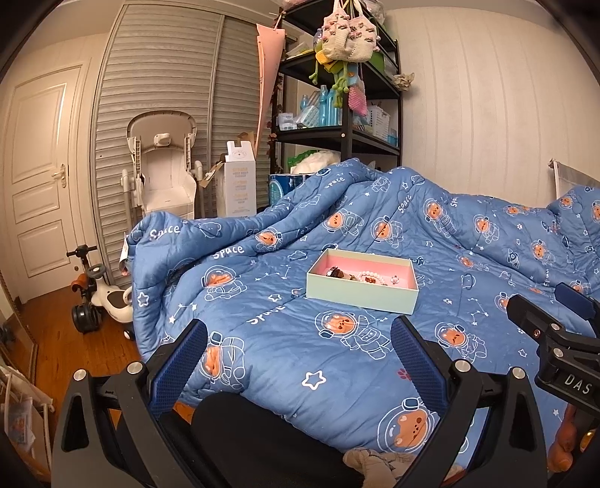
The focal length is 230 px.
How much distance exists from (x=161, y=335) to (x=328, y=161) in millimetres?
946

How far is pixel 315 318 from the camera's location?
0.344 meters

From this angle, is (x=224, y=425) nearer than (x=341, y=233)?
Yes

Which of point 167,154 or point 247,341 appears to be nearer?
point 247,341

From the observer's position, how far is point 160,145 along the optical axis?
1101 millimetres

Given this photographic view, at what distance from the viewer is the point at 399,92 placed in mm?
1212

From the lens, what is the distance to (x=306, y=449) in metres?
0.175

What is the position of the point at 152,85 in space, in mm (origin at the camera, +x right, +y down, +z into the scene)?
(-974, -1103, 975)

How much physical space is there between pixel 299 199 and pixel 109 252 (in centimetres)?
131.0

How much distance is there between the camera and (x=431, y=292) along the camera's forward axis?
0.427 metres

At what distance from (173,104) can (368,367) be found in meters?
1.734

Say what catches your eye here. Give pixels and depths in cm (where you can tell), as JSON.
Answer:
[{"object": "white baby chair", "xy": [163, 176], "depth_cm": 124.5}, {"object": "tall carton", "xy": [240, 188], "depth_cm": 78.3}, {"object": "ride-on toy", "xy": [98, 296]}, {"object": "blue astronaut-print quilt", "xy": [284, 337], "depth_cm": 29.7}, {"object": "black shelf rack", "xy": [348, 132], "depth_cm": 87.5}]

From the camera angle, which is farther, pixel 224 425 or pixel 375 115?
pixel 375 115

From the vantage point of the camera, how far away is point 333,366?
248 millimetres

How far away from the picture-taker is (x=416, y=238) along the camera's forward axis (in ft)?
2.070

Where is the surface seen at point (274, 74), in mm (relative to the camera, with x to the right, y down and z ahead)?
(-128, -905, 903)

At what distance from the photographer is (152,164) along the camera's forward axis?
115.8 centimetres

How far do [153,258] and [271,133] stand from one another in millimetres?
991
